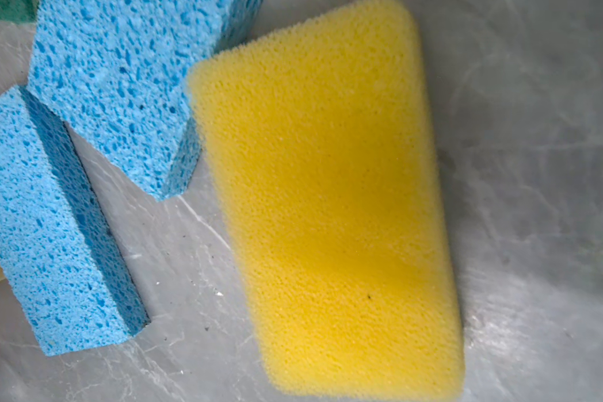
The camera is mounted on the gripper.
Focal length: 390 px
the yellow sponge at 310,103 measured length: 10.9 cm
